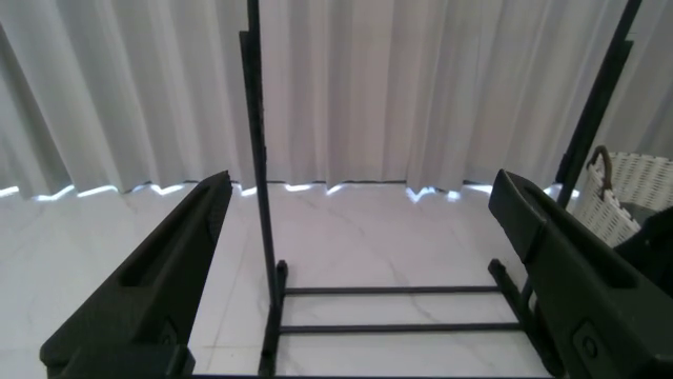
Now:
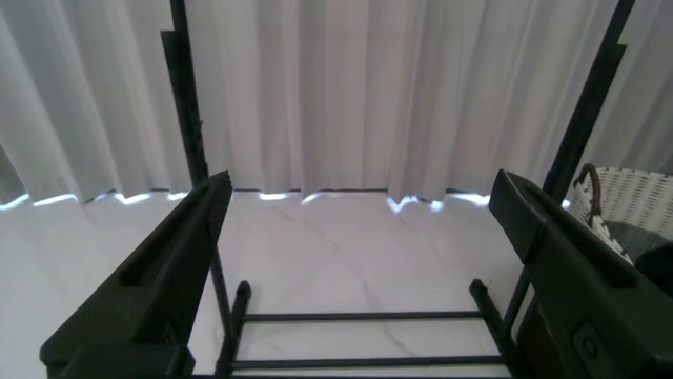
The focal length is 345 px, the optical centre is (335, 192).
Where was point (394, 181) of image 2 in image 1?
[413, 173]
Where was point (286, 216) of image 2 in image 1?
[313, 205]
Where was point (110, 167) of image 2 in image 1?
[149, 160]
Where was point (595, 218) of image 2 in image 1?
[607, 192]
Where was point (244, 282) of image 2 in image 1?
[282, 261]
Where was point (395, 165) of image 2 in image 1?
[414, 157]
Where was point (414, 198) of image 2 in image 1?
[431, 189]
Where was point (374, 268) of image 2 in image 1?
[399, 251]
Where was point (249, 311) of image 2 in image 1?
[288, 285]
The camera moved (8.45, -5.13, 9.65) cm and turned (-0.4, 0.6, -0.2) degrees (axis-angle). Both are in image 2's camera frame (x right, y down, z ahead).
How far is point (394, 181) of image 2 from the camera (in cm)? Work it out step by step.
In image 1: (413, 173)
Lens distortion: small
Without the rotation = (413, 173) rotated by (0.4, -0.6, 0.2) degrees = (409, 171)
Parallax in x = 409 - 394 = 15 px
Pixels from centre = 409 - 335 = 74 px
Depth = (focal length * move right - pixels from centre * move ahead) / parallax = (345 * 8.45 - 74 * 9.65) / 15 = (2915.25 - 714.1) / 15 = 2201.15 / 15 = 146.7 cm
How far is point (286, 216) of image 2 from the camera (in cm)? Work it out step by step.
In image 1: (313, 205)
Lens distortion: small
Without the rotation = (313, 205) rotated by (0.4, -0.6, 0.2) degrees = (309, 203)
Parallax in x = 309 - 286 = 23 px
Pixels from centre = 309 - 335 = -26 px
Depth = (focal length * move right - pixels from centre * move ahead) / parallax = (345 * 8.45 - (-26) * 9.65) / 23 = (2915.25 - (-250.9)) / 23 = 3166.15 / 23 = 137.7 cm
